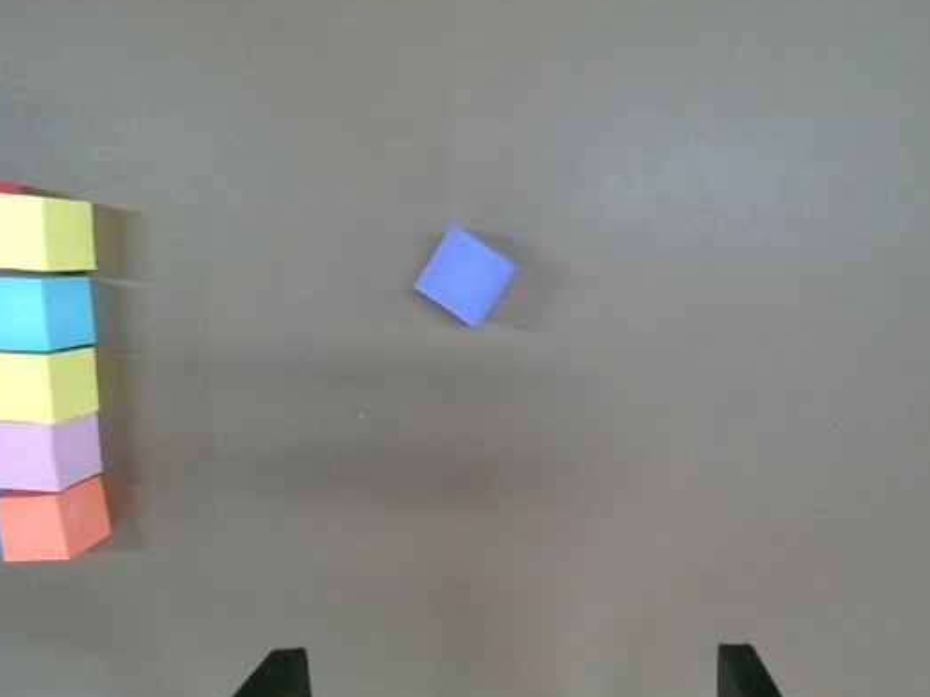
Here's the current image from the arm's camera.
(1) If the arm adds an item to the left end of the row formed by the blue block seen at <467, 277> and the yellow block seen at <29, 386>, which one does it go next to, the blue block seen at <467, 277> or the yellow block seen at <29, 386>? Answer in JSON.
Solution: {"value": "the yellow block"}
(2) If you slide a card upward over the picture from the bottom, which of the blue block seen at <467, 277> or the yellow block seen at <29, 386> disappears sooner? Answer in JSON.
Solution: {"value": "the yellow block"}
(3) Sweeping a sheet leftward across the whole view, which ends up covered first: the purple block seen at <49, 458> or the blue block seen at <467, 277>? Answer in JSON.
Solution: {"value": "the blue block"}
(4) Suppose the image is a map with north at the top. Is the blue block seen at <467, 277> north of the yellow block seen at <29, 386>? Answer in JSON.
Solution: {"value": "yes"}
